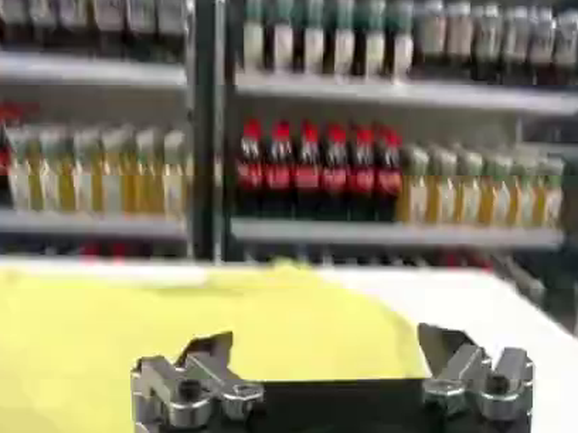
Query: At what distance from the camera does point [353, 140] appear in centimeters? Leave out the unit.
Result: 112.6
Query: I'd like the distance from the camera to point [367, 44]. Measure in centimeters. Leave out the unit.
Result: 107.0
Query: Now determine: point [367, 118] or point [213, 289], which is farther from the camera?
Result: point [367, 118]
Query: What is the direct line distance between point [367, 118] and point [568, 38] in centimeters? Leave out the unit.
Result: 53.9
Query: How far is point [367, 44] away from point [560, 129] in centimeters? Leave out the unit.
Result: 57.4
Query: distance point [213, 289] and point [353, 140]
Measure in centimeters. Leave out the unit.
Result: 75.3
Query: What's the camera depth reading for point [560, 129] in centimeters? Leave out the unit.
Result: 120.1
